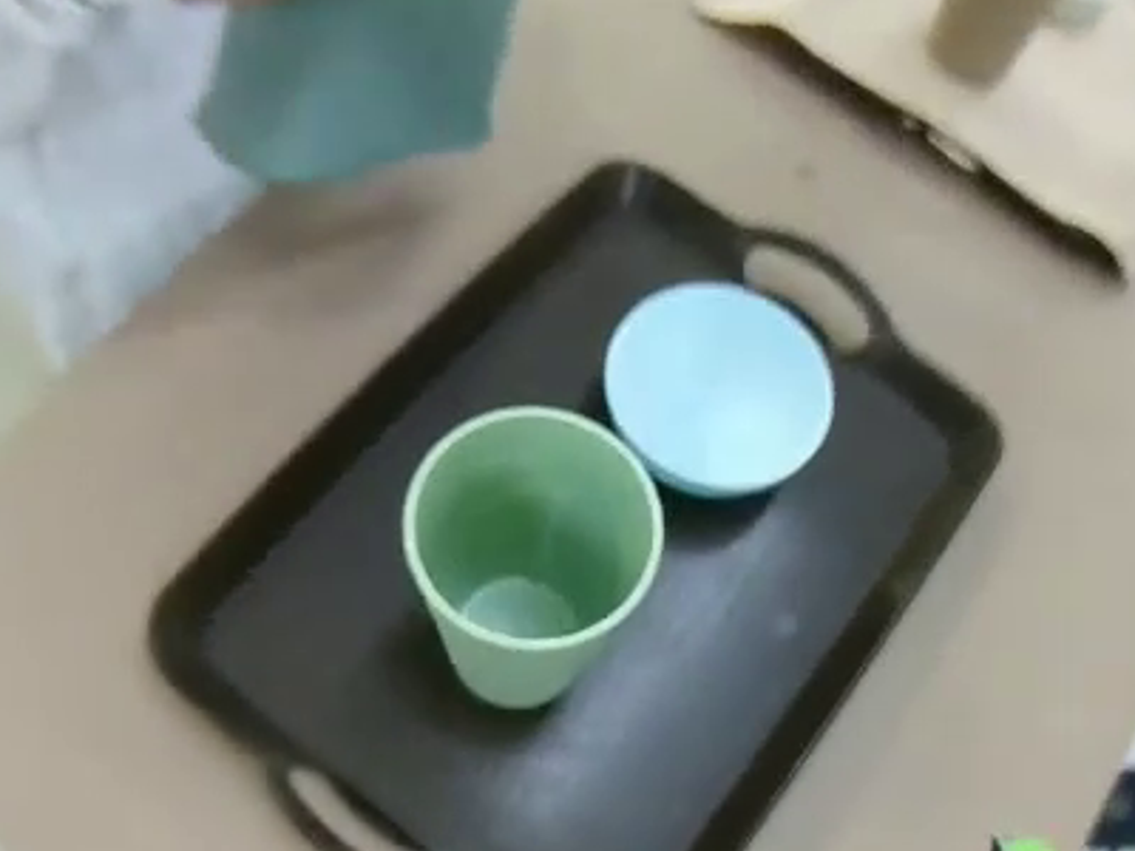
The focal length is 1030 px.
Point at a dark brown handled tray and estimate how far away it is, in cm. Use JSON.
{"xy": [583, 824], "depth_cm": 47.1}
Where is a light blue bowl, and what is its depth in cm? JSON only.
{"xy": [716, 373], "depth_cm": 50.6}
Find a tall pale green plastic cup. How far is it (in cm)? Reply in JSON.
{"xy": [532, 512], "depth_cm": 42.5}
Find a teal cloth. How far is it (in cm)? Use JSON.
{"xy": [367, 72], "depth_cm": 44.3}
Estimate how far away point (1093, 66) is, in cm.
72.9
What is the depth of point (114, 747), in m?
0.452
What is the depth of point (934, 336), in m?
0.606
